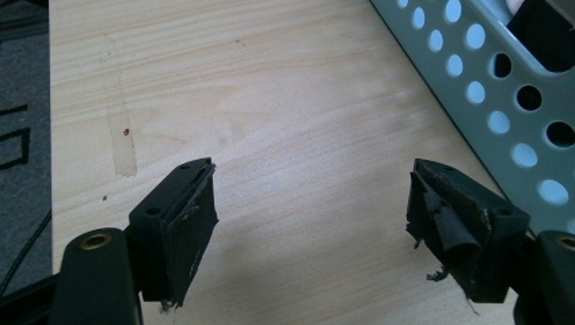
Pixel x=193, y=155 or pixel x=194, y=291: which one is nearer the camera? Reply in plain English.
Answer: Looking at pixel x=193, y=155 and pixel x=194, y=291, what sits nearer the lens is pixel x=194, y=291.
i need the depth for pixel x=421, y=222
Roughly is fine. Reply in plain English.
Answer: The camera depth at pixel x=421, y=222 is 91 mm.
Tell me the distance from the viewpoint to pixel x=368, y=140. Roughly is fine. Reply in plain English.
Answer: Seen from the camera, pixel x=368, y=140 lies at a depth of 143 mm.
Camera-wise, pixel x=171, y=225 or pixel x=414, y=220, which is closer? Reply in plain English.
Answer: Between pixel x=414, y=220 and pixel x=171, y=225, the nearer to the camera turns out to be pixel x=171, y=225.
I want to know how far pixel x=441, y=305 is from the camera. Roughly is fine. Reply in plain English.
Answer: The range from the camera to pixel x=441, y=305 is 114 mm.
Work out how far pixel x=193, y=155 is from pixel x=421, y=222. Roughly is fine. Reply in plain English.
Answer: The distance of pixel x=193, y=155 from pixel x=421, y=222 is about 102 mm.
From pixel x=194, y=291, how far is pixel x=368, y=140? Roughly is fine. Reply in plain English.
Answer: The estimated distance from pixel x=368, y=140 to pixel x=194, y=291 is 102 mm.
